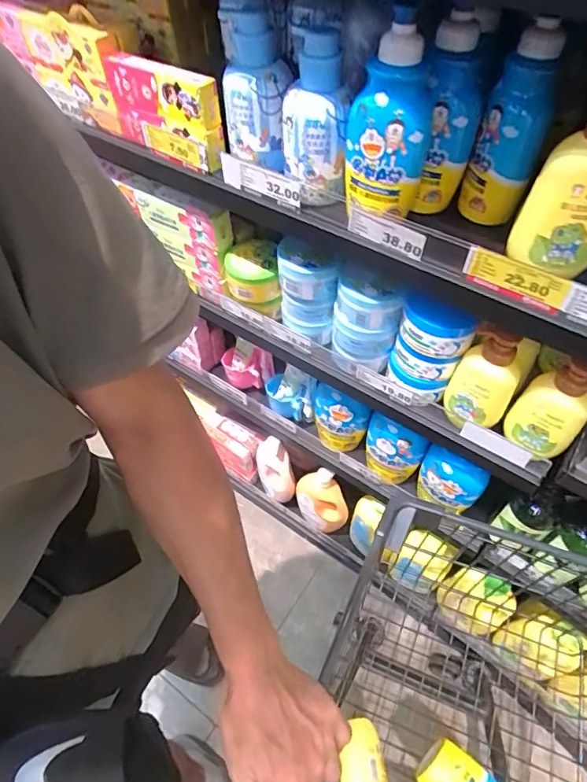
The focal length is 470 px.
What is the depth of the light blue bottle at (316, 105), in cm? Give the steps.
Edges: (328, 28), (317, 201)
Physical span ~ 18.1 cm
Span in pixels = sqrt((328 - 317)**2 + (201 - 28)**2) = 173 px
Depth = focal length * physical span / span in pixels = 470 * 18.1 / 173 = 49.2 cm
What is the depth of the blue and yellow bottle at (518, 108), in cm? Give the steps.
Edges: (551, 17), (483, 226)
Physical span ~ 21.3 cm
Span in pixels = sqrt((551 - 483)**2 + (226 - 17)**2) = 220 px
Depth = focal length * physical span / span in pixels = 470 * 21.3 / 220 = 45.5 cm
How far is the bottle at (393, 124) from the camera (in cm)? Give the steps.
Edges: (401, 5), (379, 215)
Physical span ~ 20.0 cm
Span in pixels = sqrt((401 - 379)**2 + (215 - 5)**2) = 211 px
Depth = focal length * physical span / span in pixels = 470 * 20.0 / 211 = 44.5 cm
